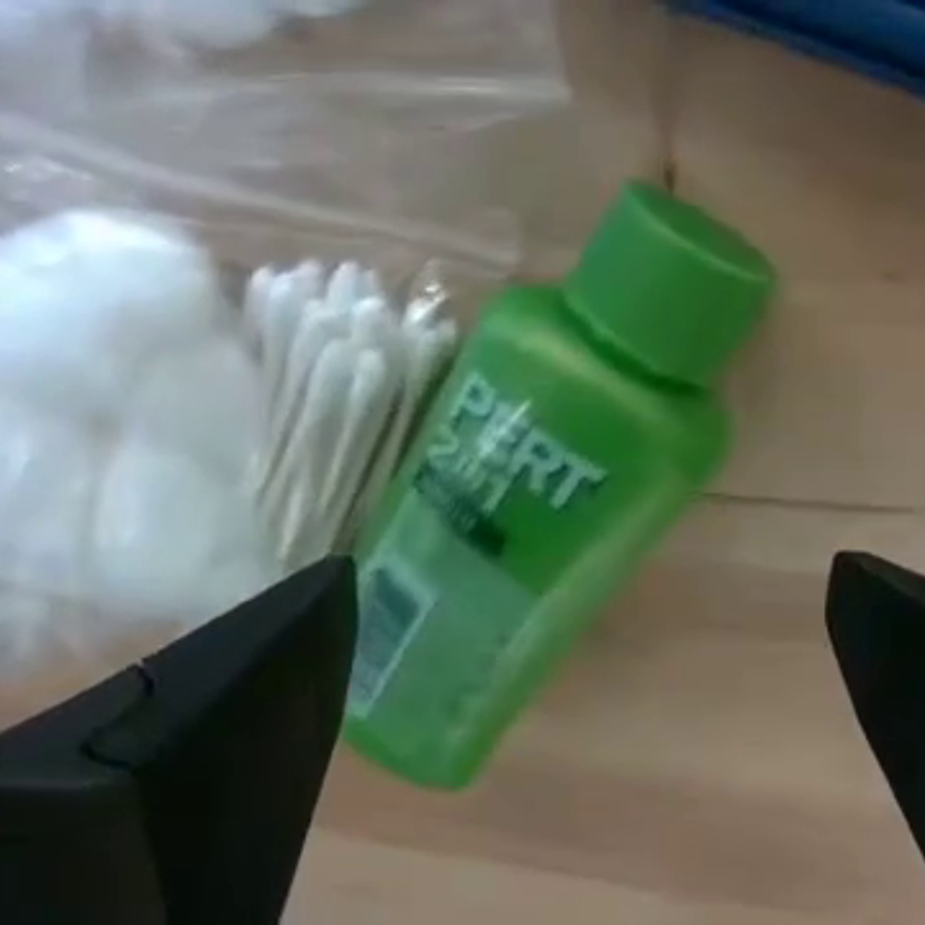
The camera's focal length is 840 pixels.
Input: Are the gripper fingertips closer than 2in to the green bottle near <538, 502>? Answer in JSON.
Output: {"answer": true}
